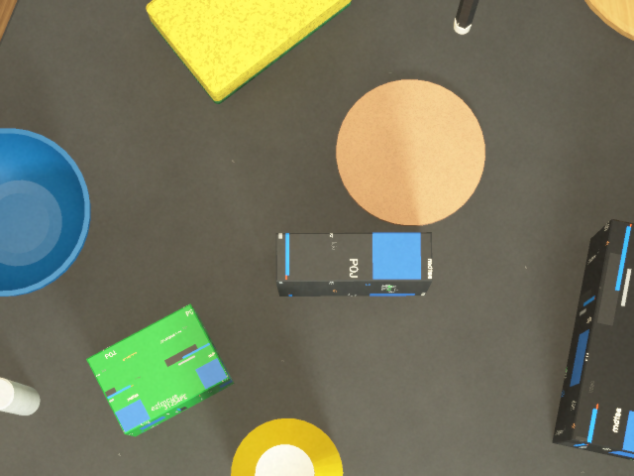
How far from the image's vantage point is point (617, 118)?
0.935 metres

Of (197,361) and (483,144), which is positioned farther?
(483,144)

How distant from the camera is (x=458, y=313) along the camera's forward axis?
0.916 m

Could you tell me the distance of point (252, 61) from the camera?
911 mm

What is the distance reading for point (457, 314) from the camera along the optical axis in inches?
36.07

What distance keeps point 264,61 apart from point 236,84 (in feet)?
0.072

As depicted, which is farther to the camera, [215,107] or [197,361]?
[215,107]

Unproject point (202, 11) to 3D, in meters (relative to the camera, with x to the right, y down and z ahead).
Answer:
(-0.069, -0.137, 0.916)

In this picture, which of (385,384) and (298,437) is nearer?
(298,437)

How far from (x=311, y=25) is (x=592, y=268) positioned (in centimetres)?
22.5

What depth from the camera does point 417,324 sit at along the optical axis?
915 millimetres

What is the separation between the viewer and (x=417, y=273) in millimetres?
850

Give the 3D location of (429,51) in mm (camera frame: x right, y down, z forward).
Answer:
(70, -117, 943)

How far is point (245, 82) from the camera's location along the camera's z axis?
36.80 inches

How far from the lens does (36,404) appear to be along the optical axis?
2.948ft

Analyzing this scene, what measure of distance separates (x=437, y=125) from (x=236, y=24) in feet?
0.453

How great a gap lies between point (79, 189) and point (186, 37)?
113 mm

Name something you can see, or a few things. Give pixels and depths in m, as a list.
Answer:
- cylinder (18, 398): 0.846 m
